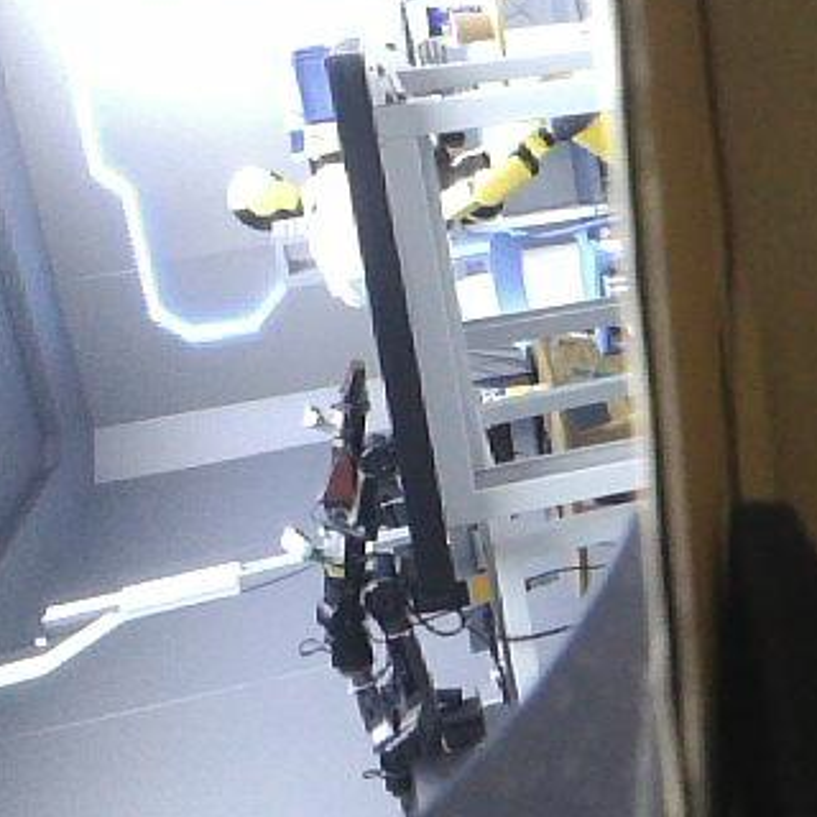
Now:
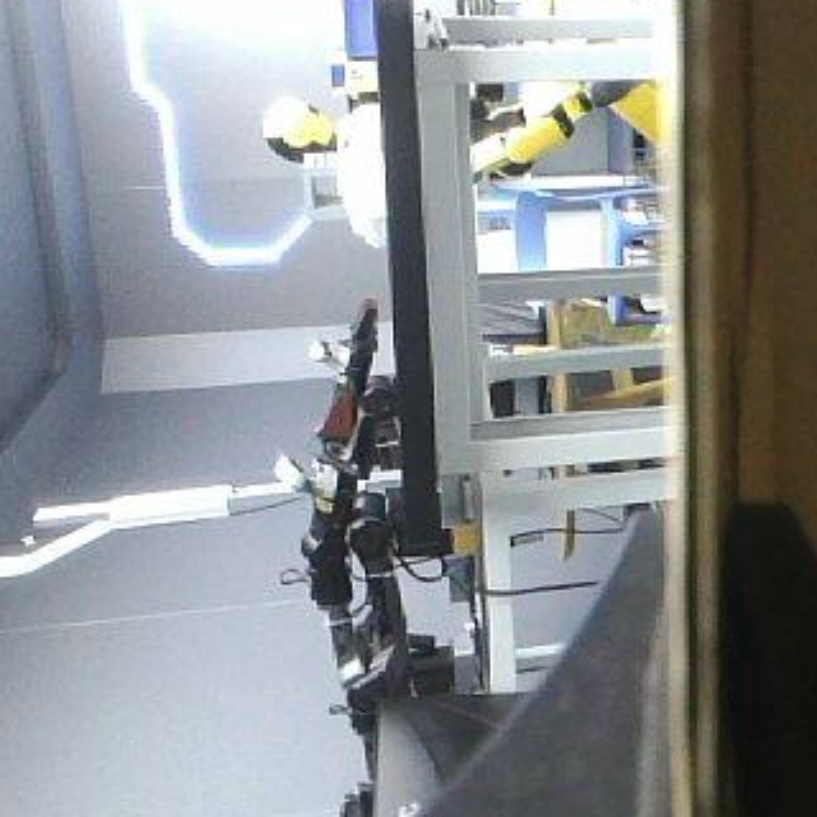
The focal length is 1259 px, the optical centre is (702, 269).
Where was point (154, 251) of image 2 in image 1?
[133, 335]
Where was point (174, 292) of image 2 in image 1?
[159, 374]
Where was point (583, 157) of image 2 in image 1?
[552, 191]
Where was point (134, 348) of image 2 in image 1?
[124, 435]
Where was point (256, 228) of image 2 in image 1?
[233, 302]
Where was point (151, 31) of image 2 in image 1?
[105, 116]
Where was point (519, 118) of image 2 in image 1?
[484, 161]
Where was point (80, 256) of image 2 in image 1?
[58, 350]
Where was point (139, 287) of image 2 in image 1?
[121, 373]
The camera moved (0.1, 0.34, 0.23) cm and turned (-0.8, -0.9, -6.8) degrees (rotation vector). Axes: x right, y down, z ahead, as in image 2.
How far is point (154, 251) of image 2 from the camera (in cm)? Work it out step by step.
Same point in image 1: (133, 335)
Lens distortion: small
With the camera's turn undone = (133, 335) rotated by (0.8, 0.9, 6.8) degrees = (154, 251)
Shift in x = 154 - 154 = 0 px, too small to triangulate
Depth ≈ 500.1 cm
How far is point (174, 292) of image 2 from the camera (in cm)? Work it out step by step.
Same point in image 1: (159, 374)
Lens distortion: small
With the camera's turn undone = (159, 374) rotated by (0.8, 0.9, 6.8) degrees = (175, 292)
Shift in x = 175 - 174 = 1 px, too small to triangulate
Depth ≈ 507.3 cm
